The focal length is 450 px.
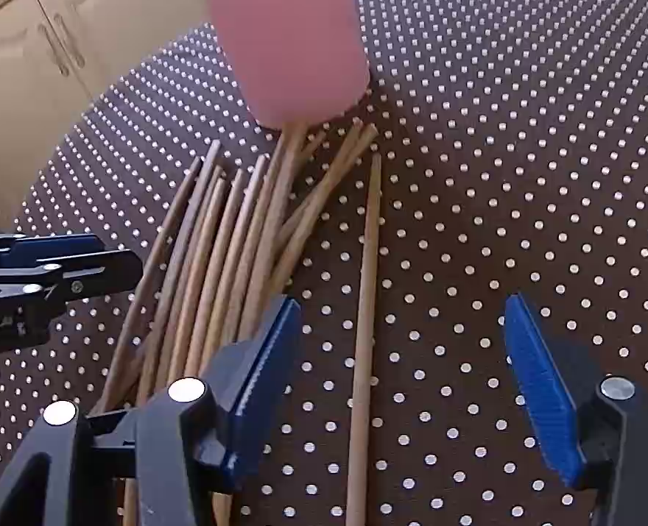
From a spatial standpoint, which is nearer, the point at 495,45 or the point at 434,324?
the point at 434,324

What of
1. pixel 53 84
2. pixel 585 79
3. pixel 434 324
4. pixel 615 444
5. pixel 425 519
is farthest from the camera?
pixel 53 84

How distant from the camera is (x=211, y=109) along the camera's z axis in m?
0.289

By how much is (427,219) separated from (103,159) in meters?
0.234

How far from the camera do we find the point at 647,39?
22.5cm

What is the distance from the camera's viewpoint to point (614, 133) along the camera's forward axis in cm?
19.3

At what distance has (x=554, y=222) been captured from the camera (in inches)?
7.02

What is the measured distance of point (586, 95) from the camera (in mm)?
212

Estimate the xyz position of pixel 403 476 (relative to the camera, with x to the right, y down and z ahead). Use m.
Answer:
(0.024, 0.075, 0.143)

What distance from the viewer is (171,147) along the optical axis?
10.88 inches

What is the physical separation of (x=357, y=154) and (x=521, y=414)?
145 millimetres

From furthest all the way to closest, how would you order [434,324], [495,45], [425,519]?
1. [495,45]
2. [434,324]
3. [425,519]

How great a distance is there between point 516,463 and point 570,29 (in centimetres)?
27.6

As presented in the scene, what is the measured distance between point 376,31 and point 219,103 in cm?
12.4

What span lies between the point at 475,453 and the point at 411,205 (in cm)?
11.4

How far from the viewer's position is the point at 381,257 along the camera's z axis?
0.635 ft

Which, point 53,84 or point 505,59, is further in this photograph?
point 53,84

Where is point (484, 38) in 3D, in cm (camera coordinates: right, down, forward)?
(10.5, -14.8, 26.0)

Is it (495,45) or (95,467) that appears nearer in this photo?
(95,467)

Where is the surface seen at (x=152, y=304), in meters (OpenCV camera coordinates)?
(-0.084, 0.022, 0.211)

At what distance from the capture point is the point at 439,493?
0.446ft

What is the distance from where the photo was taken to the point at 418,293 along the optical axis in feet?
0.588

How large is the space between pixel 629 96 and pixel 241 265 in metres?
0.231
